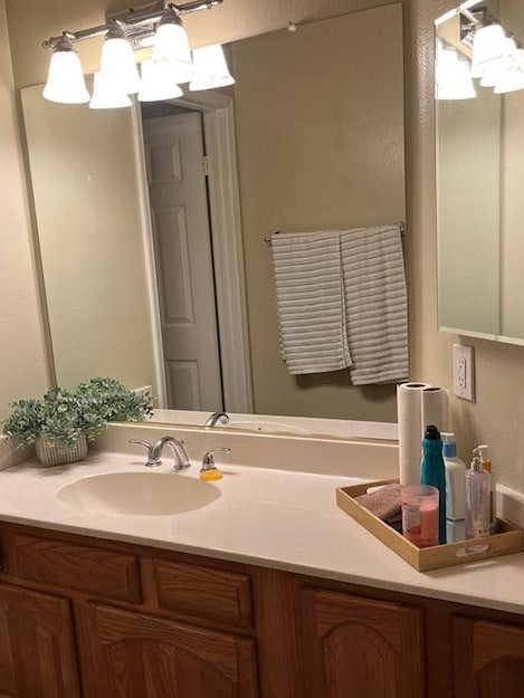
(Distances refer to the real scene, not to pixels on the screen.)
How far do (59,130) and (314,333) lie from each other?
1.12m

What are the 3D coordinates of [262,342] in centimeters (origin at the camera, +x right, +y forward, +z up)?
(0, 208, 2)

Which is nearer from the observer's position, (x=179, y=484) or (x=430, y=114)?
(x=430, y=114)

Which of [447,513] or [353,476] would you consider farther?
[353,476]

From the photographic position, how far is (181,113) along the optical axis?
2.10m

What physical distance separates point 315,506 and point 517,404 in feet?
1.87

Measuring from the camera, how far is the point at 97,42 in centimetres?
222

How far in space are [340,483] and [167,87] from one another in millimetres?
1227

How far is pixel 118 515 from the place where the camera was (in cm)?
206

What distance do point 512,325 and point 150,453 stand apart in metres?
1.17

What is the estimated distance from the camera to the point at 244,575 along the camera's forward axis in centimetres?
156

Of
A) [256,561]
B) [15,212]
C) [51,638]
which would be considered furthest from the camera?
[15,212]

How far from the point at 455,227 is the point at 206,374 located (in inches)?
36.2

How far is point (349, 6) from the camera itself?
1838 millimetres

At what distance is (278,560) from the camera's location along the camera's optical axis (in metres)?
1.49

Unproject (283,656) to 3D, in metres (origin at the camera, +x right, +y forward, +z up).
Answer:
(0.05, 1.55, -0.68)

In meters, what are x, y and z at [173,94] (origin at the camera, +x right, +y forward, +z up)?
(-0.26, 2.09, 0.73)

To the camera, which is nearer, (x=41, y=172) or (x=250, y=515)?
(x=250, y=515)

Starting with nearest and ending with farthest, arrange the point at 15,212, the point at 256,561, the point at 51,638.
the point at 256,561
the point at 51,638
the point at 15,212

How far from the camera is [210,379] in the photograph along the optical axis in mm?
2203

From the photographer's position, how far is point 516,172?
1.41 meters

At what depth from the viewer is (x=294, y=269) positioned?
78.5 inches

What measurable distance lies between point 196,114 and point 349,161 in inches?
19.8
